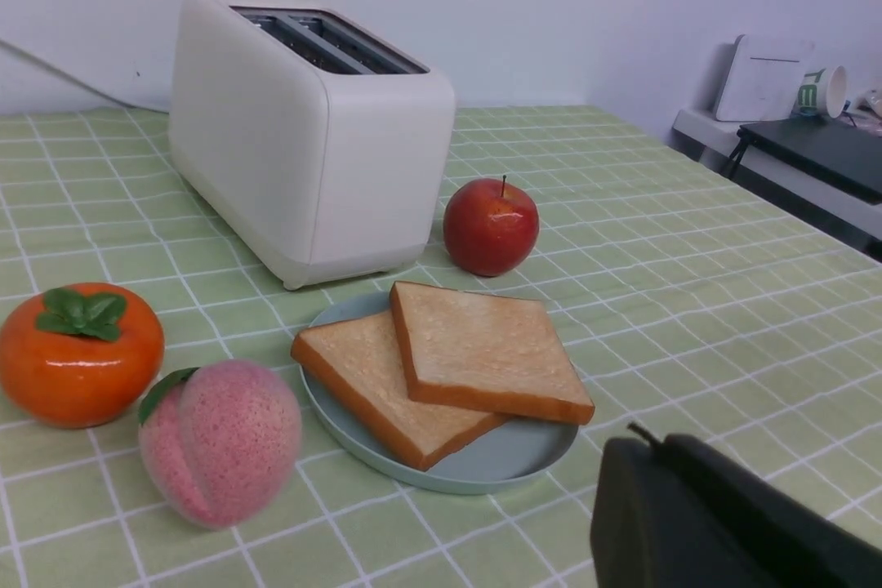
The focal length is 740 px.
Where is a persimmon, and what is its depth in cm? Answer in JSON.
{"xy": [77, 352], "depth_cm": 37.5}
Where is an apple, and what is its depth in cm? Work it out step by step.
Pixel: (492, 219)
Edge pixels: (486, 178), (496, 275)
Span in the image = sqrt((496 - 486)^2 + (275 - 178)^2) = 98 px
Physical span ≈ 8.1 cm
Distance = focal length * physical span / span in the image = 740 * 8.1 / 98 = 61.2 cm
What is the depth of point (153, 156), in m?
0.70
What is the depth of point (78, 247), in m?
0.55
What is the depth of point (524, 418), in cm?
47.9
